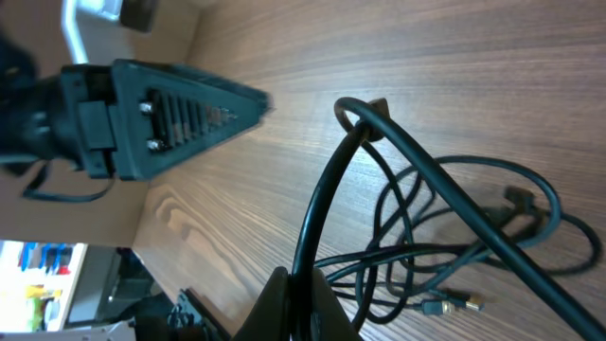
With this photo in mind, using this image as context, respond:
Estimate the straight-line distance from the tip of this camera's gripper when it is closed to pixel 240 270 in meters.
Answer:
0.506

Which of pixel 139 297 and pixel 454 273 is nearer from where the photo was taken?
pixel 454 273

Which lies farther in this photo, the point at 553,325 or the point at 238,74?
the point at 238,74

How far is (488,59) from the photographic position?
340 millimetres

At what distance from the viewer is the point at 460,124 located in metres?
0.347

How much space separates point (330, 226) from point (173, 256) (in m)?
0.494

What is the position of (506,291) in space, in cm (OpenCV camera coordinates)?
(19.4, 11.4, 28.6)

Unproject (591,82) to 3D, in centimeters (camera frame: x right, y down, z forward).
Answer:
(26.4, -7.9, 27.6)

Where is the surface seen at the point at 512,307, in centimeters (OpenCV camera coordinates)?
(19.6, 12.6, 28.0)

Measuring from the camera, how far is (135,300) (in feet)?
7.456

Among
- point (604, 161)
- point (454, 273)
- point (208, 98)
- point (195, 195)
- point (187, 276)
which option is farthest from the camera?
point (195, 195)

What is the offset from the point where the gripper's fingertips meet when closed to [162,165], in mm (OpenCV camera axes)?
(-78, -38, 79)

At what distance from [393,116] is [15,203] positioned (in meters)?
0.923

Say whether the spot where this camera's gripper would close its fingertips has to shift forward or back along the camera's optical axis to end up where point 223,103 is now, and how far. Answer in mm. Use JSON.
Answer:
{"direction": "forward", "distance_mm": 76}

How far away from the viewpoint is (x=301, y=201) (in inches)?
19.42

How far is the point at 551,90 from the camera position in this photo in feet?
0.966

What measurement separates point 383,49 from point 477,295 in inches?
13.19

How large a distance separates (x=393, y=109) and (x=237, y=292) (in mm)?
414

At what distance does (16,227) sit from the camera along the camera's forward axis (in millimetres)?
774

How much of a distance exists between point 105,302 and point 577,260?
8.808ft

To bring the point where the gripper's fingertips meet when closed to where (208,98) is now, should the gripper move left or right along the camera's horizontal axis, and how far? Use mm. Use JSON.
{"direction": "left", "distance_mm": 50}

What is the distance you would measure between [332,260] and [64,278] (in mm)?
2135

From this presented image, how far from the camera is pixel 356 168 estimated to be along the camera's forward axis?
1.421ft

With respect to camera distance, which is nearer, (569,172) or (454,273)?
(569,172)

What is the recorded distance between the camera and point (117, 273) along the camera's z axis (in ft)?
7.165

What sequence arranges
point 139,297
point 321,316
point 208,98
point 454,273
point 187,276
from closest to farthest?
point 321,316, point 208,98, point 454,273, point 187,276, point 139,297

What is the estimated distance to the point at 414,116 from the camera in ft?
1.274
